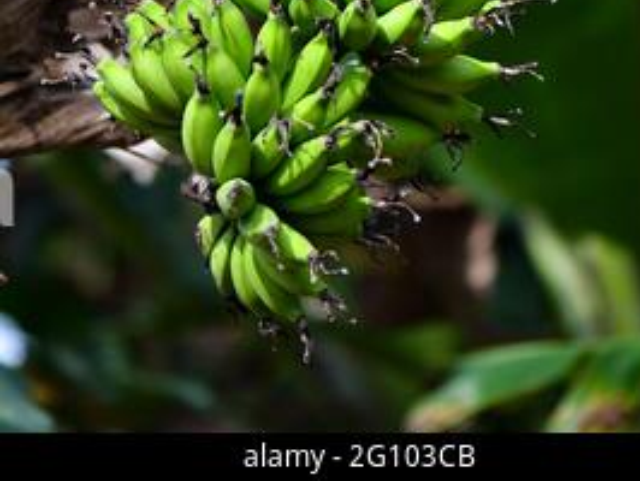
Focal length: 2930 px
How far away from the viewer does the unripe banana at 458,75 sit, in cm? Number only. 216.8
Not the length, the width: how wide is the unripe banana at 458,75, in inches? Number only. 1.1
